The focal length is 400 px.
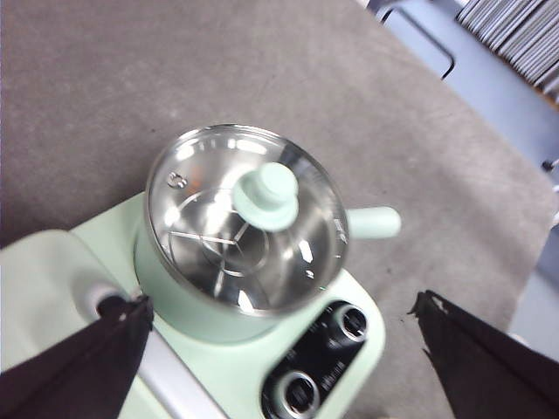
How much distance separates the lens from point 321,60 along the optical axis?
0.68 meters

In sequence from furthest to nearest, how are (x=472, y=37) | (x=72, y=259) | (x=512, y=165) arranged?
1. (x=472, y=37)
2. (x=512, y=165)
3. (x=72, y=259)

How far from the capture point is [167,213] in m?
0.27

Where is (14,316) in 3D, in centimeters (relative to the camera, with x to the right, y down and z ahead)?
(-17.1, 6.7, 25.0)

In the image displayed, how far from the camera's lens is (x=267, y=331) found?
1.126ft

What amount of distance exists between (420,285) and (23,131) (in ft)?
1.61

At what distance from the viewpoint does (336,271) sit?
0.30 meters

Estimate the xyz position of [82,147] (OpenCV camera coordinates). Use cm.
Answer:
(-21.6, -6.7, 42.3)

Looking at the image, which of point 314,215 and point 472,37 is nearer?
point 314,215

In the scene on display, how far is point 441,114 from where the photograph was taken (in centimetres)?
74.6

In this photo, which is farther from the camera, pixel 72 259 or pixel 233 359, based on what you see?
pixel 233 359

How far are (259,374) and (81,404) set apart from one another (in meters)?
0.25

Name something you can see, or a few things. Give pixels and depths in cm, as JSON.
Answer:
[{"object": "steamer", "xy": [175, 298], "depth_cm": 27.0}]

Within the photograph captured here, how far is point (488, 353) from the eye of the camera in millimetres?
85

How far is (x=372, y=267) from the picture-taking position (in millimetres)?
501

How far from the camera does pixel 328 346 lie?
0.36m

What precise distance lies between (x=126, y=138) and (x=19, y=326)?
254 millimetres

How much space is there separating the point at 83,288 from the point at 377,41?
72.7 centimetres
